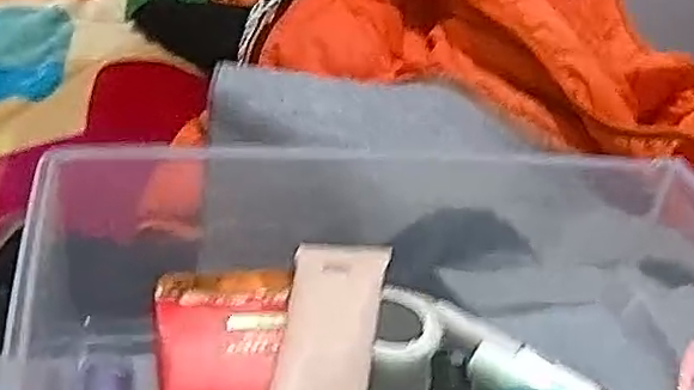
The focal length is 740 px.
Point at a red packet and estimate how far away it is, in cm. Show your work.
Pixel: (217, 353)
Endpoints: (156, 362), (277, 357)
Size in the image = sqrt((277 - 156)^2 + (362 - 357)^2) = 121 px
True size ≈ 4.0 cm
Depth = focal length * true size / size in the image = 740 * 4.0 / 121 = 24.5 cm
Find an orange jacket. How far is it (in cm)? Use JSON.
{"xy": [480, 42], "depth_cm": 48.3}
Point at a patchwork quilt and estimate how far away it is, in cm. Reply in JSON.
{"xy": [61, 18], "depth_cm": 59.6}
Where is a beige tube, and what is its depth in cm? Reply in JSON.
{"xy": [327, 341], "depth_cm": 23.8}
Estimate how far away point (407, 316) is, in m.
0.26
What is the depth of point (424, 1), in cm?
51.5
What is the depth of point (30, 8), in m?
0.59
